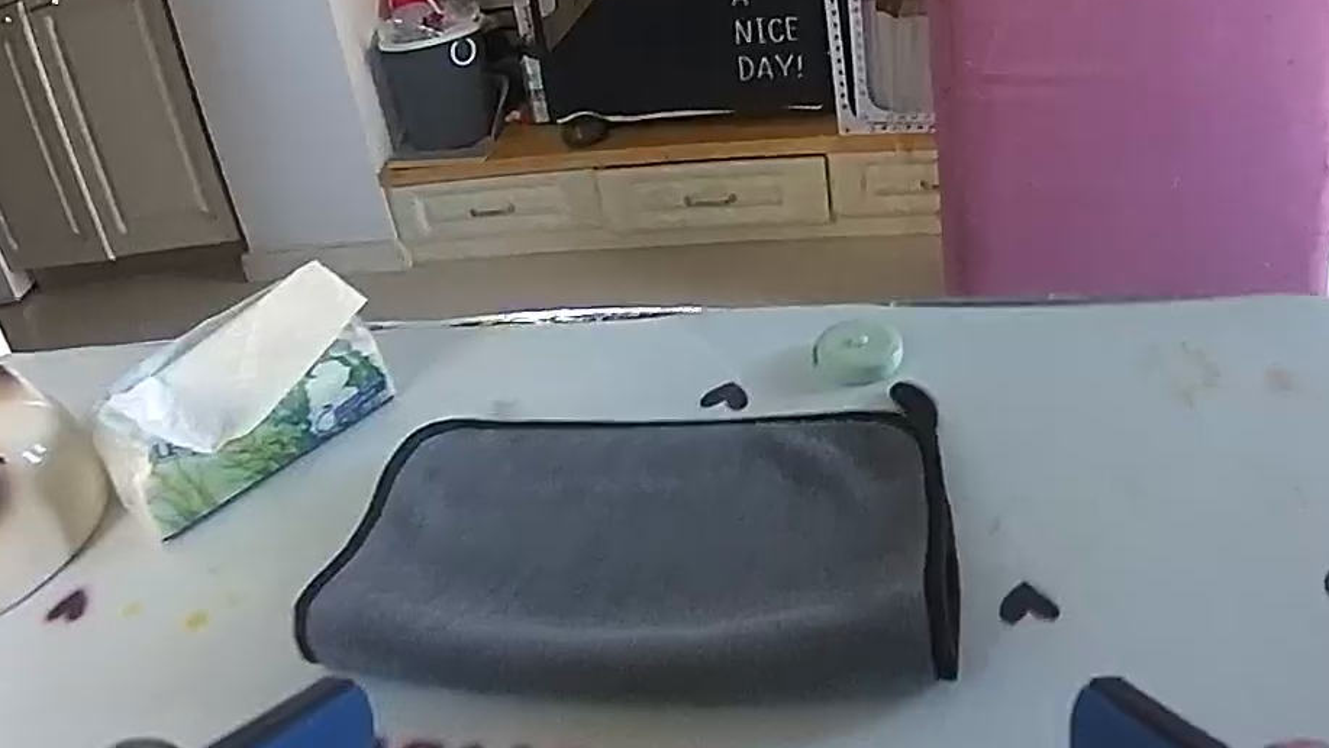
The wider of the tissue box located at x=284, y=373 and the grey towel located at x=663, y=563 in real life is the grey towel.
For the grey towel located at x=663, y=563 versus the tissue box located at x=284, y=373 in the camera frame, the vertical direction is down.
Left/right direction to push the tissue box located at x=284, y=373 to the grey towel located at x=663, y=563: right.
